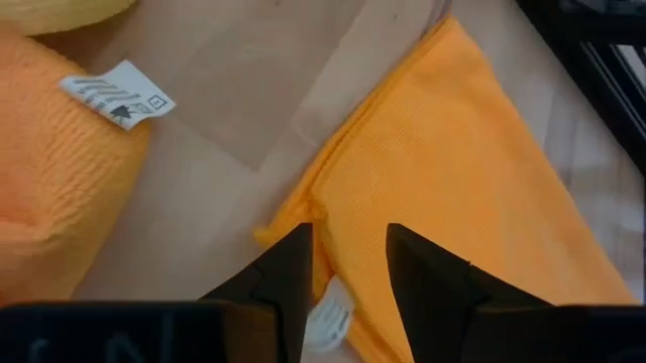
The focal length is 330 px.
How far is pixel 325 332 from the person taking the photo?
12.2 centimetres

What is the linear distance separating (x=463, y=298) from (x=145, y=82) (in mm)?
113

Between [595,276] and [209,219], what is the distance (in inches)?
11.22

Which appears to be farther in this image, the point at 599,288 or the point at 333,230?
the point at 599,288

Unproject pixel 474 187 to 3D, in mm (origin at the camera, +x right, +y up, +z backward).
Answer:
(88, -1, -193)

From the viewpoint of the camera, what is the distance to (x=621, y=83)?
1.049 feet

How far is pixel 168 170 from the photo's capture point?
0.376 ft

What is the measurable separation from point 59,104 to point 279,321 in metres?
0.088

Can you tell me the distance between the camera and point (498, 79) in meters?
0.242

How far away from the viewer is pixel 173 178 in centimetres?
11.5

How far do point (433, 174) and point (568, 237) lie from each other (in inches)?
5.52

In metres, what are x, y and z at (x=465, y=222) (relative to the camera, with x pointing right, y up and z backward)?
(0.079, -0.021, -0.183)

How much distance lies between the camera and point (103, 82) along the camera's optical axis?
0.325ft

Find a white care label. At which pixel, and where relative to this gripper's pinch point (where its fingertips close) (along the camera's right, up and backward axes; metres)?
[328,318], offset (-0.009, -0.032, -0.015)

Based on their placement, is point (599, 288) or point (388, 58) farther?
point (599, 288)

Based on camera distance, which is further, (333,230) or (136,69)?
(333,230)

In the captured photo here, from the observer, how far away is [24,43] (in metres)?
0.089

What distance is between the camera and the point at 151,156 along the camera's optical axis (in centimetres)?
11.3
